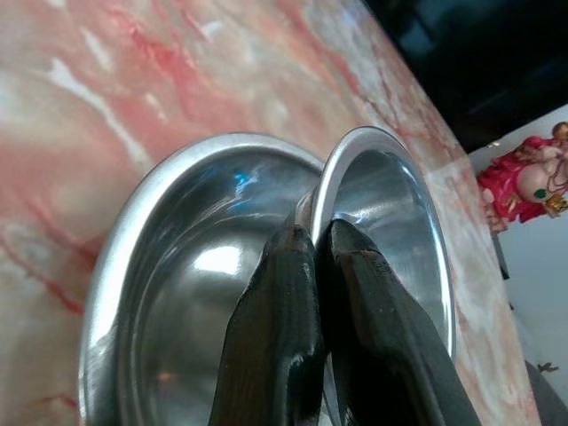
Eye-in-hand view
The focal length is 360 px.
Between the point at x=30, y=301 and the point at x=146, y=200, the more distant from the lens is the point at x=146, y=200.
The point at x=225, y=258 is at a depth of 6 inches.
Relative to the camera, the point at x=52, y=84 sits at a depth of 6 inches.
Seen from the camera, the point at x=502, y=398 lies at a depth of 14 inches.
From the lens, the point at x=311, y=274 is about 3 inches away.
